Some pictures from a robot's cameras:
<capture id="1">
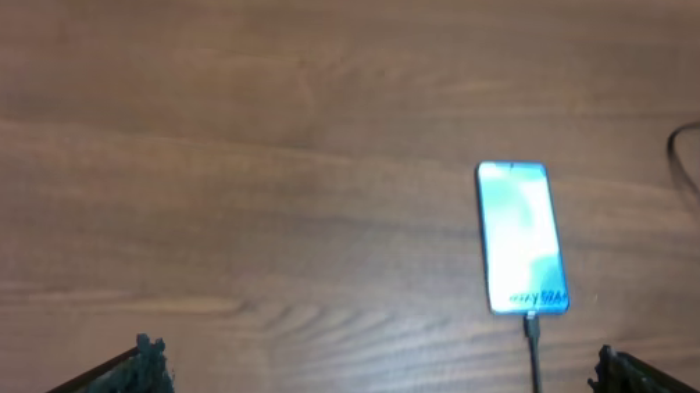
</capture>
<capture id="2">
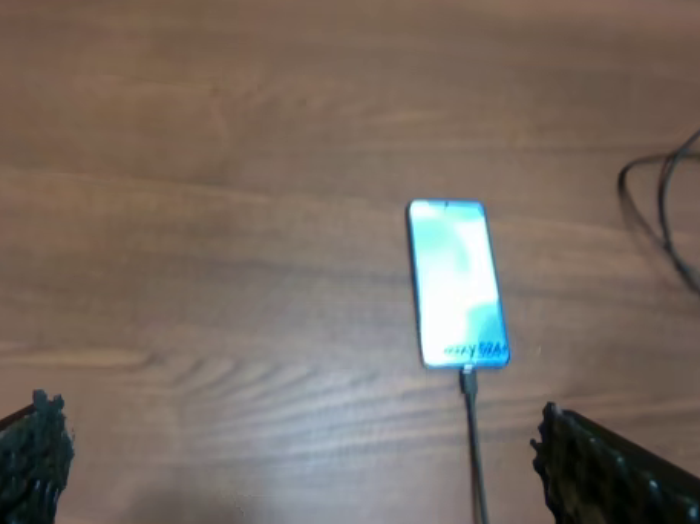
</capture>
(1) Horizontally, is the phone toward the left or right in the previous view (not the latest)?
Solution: Right
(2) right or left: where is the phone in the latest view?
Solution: Right
